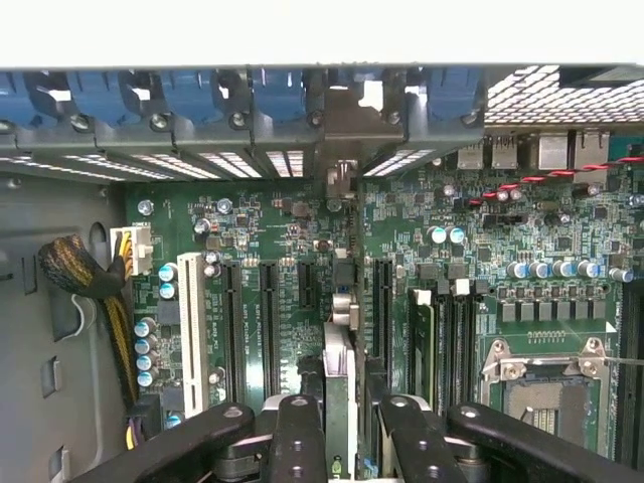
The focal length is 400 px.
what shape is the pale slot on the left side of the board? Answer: it's a long, thin rectangle.
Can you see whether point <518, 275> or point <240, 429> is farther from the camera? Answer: point <518, 275>
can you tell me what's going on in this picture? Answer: a black gripper is holding a card over a motherboard inside an open computer case.
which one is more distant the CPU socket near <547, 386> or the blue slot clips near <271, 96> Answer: the CPU socket
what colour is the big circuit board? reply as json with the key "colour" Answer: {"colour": "green"}
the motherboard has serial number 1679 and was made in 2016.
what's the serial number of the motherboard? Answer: it's 1679
